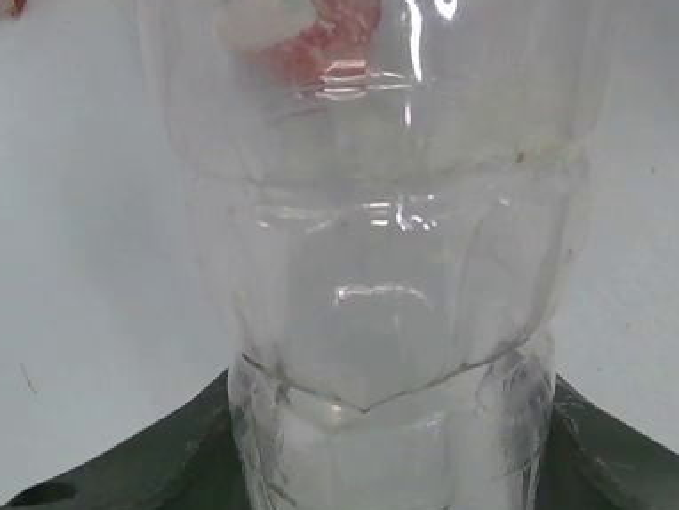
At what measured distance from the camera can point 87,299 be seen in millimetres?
442

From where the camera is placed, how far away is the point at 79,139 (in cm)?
47.5

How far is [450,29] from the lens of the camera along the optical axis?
0.332 m

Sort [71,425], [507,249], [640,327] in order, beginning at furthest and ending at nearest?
[71,425] > [507,249] > [640,327]

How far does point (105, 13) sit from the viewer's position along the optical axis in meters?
0.489

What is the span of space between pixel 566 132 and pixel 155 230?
0.244m

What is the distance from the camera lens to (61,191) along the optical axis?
0.474 m

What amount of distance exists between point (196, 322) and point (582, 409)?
319 millimetres

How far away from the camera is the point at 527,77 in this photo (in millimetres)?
335

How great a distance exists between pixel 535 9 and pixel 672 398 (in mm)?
195

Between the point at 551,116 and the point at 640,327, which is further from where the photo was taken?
the point at 551,116

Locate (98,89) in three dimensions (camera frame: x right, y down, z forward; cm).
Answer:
(-15.7, -10.8, 47.6)

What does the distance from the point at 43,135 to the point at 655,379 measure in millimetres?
417

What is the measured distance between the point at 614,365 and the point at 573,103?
0.412ft

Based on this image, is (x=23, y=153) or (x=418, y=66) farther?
(x=23, y=153)

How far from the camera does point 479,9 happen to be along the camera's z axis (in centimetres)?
33.4

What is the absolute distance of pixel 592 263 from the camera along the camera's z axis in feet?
0.992

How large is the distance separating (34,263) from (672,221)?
388 millimetres

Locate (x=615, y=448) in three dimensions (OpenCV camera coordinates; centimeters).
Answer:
(3.6, 2.6, 8.8)

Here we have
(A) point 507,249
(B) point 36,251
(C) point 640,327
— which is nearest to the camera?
(C) point 640,327

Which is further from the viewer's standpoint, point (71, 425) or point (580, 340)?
point (71, 425)

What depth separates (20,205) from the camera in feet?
1.606

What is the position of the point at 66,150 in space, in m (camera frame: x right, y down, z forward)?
(-0.179, -0.069, 0.480)
